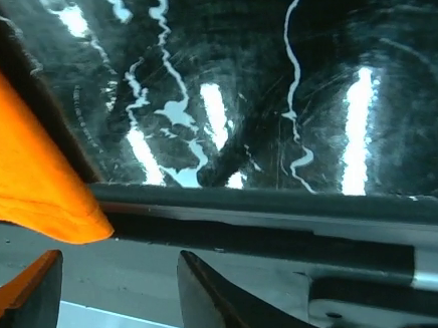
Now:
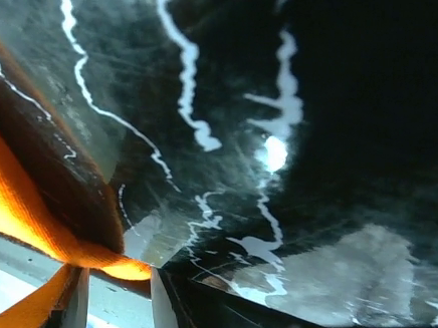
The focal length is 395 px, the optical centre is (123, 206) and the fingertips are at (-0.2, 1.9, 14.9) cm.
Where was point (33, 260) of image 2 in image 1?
[11, 241]
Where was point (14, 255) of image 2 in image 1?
out of view
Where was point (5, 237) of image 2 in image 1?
out of view
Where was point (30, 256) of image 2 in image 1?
[8, 236]
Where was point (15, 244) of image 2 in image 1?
out of view
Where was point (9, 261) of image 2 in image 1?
out of view
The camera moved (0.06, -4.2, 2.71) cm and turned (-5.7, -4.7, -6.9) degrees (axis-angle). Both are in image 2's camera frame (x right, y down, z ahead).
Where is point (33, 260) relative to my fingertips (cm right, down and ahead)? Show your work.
In image 1: (11, 241)
Lens distortion: small
Corrected for the turn = (11, 241) rotated by (5.7, 4.7, 6.9) degrees = (44, 190)
Disparity in y = 190 - 260 = -70 px
Pixels from centre = 190 - 206 = -16 px
Depth = (focal length * move down - pixels from centre * move ahead) / disparity = (395 * (-4.2) - (-16) * 2.71) / (-70) = (-1659 - (-43.36)) / (-70) = -1615.64 / (-70) = 23.1 cm
Right of the camera = (x - centre x) * depth / focal length = (33 - 123) * 23.1 / 395 = -5.3 cm
Down from the camera = (y - centre y) * depth / focal length = (260 - 206) * 23.1 / 395 = 3.2 cm
Offset = (right, down, depth) - fingertips = (-5.3, 3.2, 23.1) - (-0.2, 1.9, 14.9) = (-5.1, 1.3, 8.2) cm
Between the fingers? no
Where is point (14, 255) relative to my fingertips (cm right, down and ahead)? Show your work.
In image 1: out of view, so can't triangulate
Estimated depth ~ 24.9 cm
Right of the camera = (x - centre x) * depth / focal length = (14 - 123) * 24.9 / 395 = -6.9 cm
Down from the camera = (y - centre y) * depth / focal length = (255 - 206) * 24.9 / 395 = 3.1 cm
Offset = (right, down, depth) - fingertips = (-6.9, 3.1, 24.9) - (-0.2, 1.9, 14.9) = (-6.7, 1.2, 10.0) cm
Between the fingers? no
